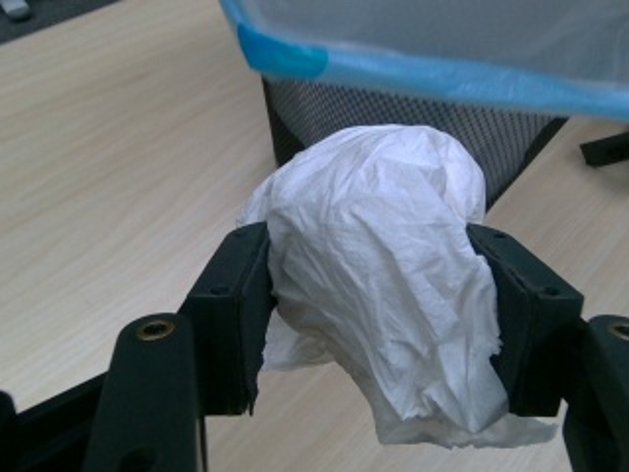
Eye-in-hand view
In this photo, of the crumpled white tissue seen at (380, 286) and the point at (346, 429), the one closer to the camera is the crumpled white tissue seen at (380, 286).
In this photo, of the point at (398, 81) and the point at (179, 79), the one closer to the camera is the point at (398, 81).
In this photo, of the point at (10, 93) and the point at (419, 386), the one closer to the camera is the point at (419, 386).
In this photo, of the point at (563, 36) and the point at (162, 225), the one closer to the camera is the point at (563, 36).
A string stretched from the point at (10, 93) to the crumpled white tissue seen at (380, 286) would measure 40.9 centimetres.
